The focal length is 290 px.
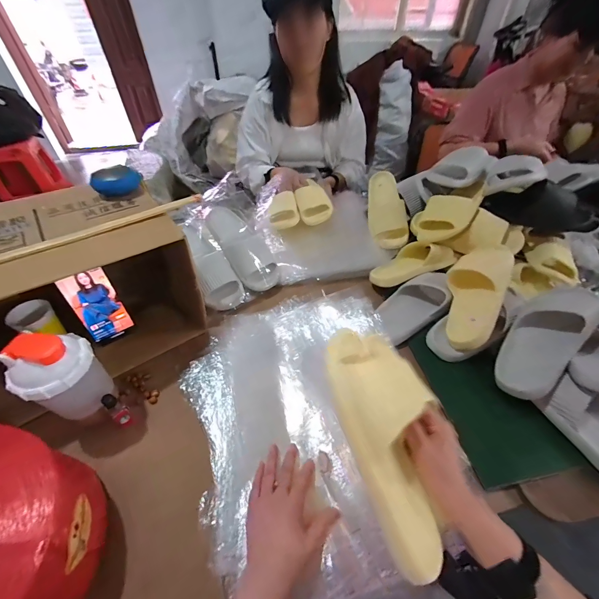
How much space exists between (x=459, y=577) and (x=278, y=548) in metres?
0.207

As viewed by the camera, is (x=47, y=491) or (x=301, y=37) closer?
(x=47, y=491)

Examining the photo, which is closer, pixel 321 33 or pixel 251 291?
pixel 251 291

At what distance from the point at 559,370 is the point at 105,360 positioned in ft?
2.686

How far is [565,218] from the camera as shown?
708 millimetres

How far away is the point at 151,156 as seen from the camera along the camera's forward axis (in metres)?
1.148

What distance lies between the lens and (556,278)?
2.297 ft

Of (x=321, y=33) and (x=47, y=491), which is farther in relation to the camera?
(x=321, y=33)

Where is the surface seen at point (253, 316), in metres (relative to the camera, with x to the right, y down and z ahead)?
(-0.098, 0.037, 0.621)

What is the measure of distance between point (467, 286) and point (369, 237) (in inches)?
10.41

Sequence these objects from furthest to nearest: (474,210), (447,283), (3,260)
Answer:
(474,210) > (447,283) > (3,260)

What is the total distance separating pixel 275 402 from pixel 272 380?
1.57 inches

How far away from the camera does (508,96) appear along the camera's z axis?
113.9cm

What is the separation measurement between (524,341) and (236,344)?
0.533 meters

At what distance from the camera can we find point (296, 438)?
0.471 m

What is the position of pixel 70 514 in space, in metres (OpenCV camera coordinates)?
(-0.265, 0.248, 0.333)

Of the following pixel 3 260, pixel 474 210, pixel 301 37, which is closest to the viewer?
pixel 3 260

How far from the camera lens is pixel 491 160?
0.740 m

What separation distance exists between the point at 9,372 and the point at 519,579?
2.111 feet

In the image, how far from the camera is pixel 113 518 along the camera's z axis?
401mm

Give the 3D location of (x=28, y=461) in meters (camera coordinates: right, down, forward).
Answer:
(-0.325, 0.194, 0.345)

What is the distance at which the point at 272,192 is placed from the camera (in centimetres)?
90.3

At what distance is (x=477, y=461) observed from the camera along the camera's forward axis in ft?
1.504
